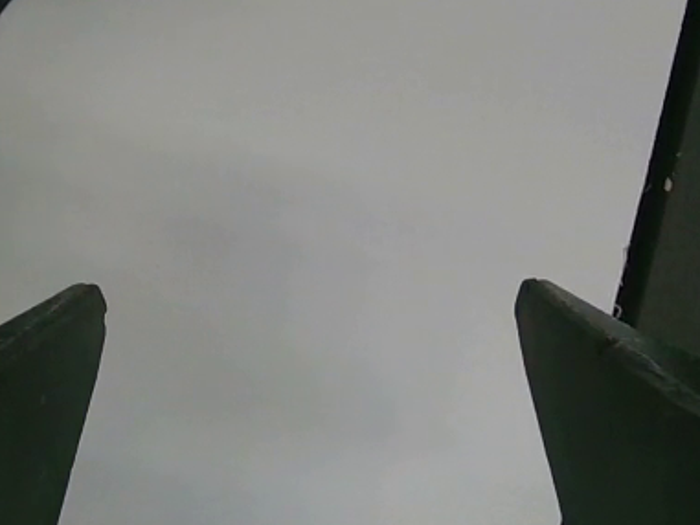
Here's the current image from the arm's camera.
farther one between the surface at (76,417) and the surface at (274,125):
surface at (274,125)
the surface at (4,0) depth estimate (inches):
10.7
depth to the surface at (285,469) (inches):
11.4
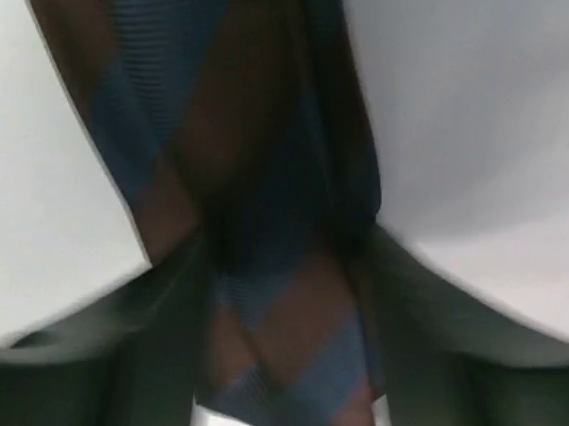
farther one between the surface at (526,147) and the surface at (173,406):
surface at (526,147)
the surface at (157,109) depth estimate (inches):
4.8
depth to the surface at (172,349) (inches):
3.7
